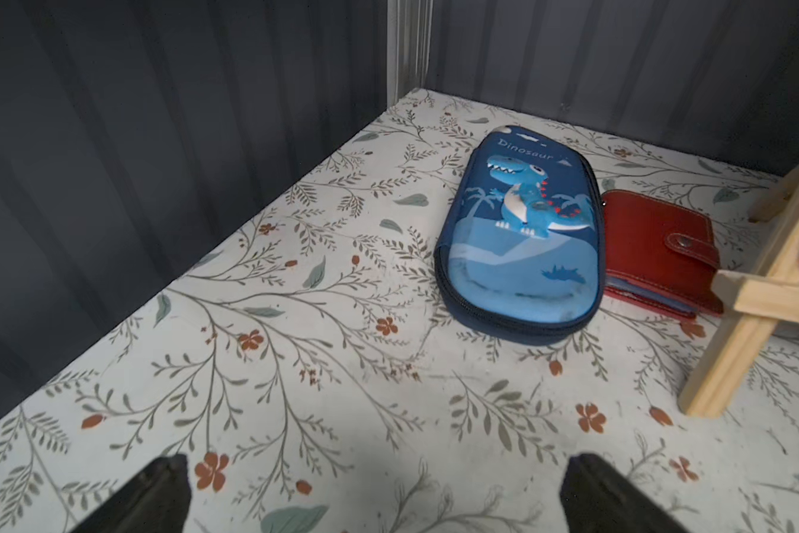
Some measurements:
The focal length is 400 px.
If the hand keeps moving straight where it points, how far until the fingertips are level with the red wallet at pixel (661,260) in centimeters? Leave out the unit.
18.6

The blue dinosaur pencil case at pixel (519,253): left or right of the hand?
right

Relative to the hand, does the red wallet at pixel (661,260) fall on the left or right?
right

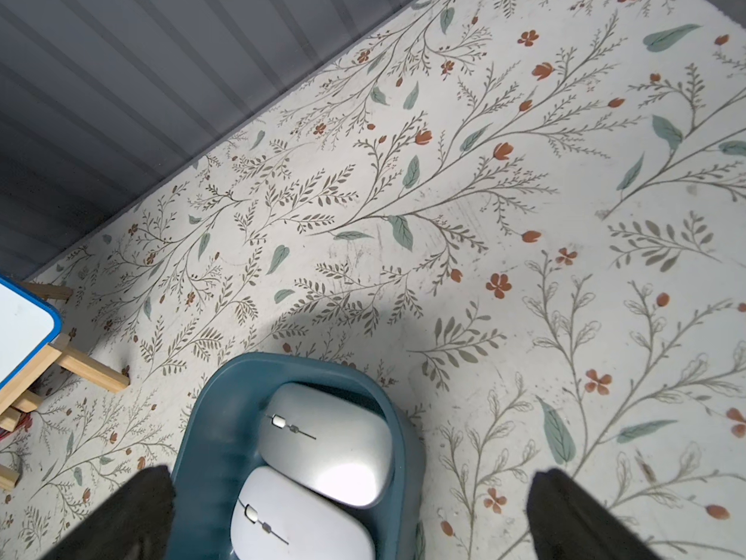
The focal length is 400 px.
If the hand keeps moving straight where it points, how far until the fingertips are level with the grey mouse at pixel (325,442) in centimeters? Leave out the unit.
12.8

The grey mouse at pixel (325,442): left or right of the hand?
left

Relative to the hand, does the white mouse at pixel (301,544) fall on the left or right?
left

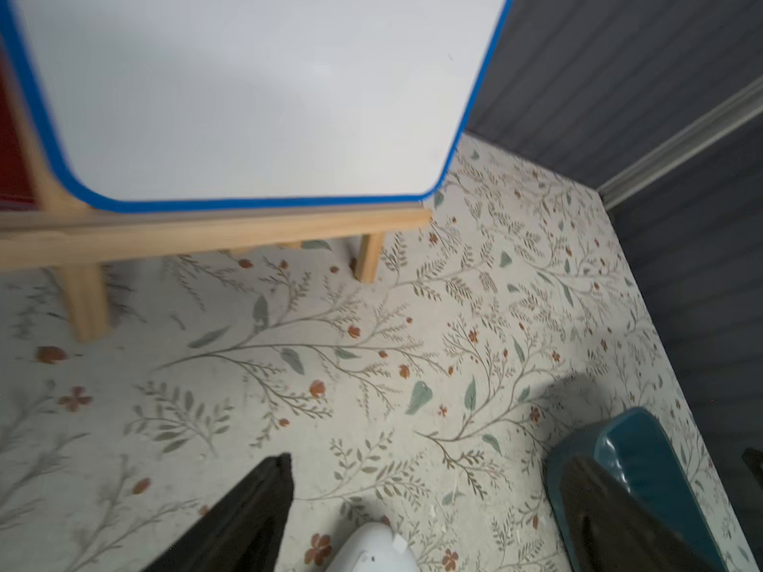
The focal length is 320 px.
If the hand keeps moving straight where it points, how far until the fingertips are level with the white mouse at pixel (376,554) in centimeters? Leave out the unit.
4.9

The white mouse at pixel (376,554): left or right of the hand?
left

